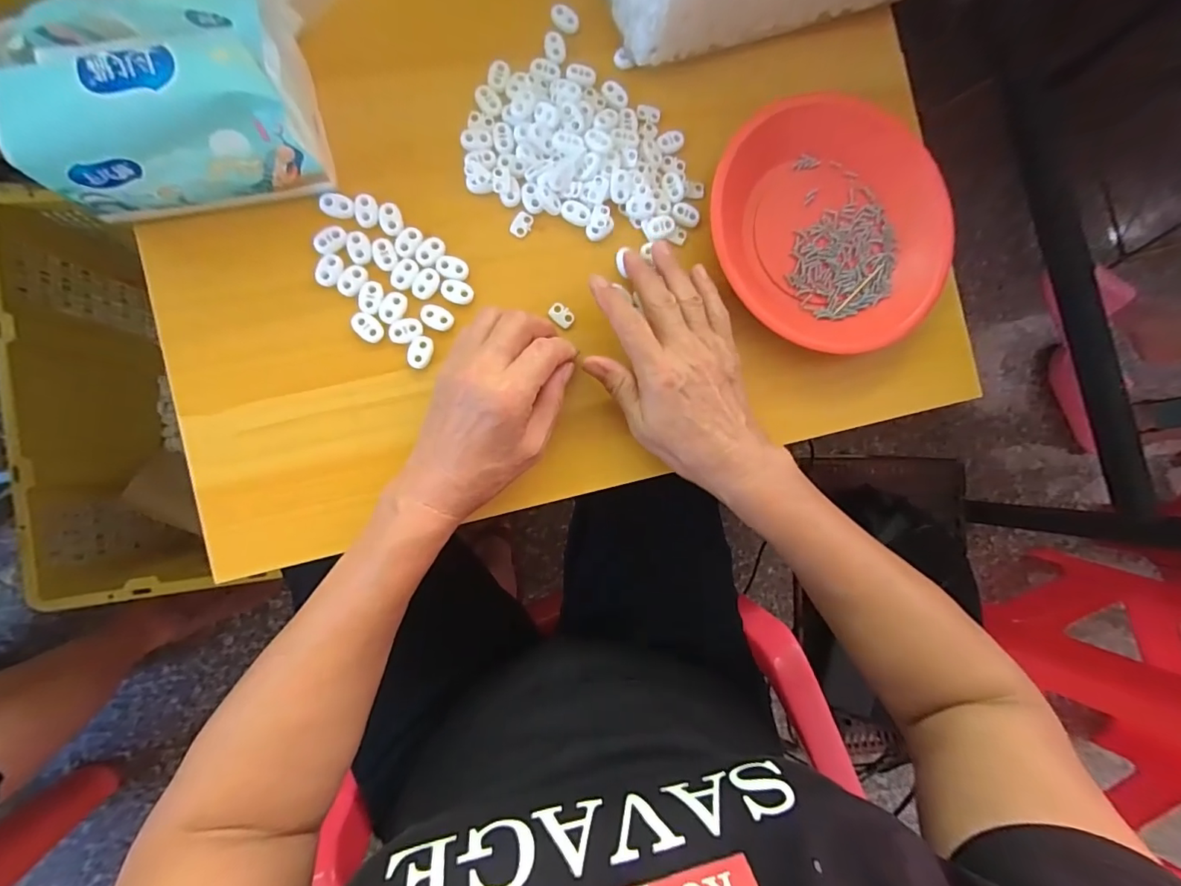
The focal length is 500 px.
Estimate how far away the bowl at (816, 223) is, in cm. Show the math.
Endpoints: (831, 93), (832, 354)
True size ≈ 20.6 cm
Size in the image = √((832 - 831)² + (354 - 93)²) = 261 px
Distance = focal length · true size / size in the image = 500 · 20.6 / 261 = 39.5 cm
